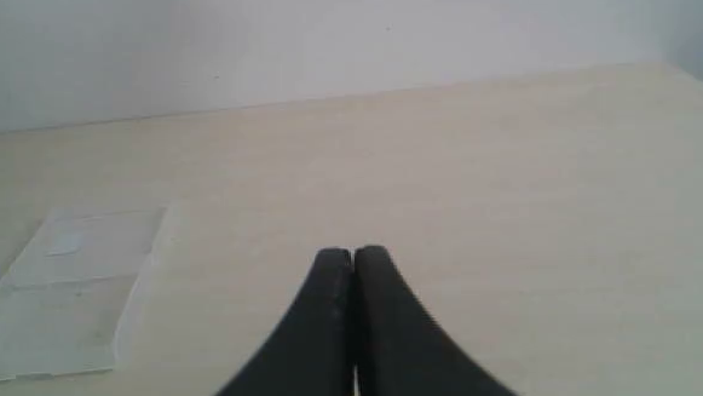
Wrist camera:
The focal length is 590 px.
The case within 0.62 m of the fingers' ends? Yes or no?
Yes.
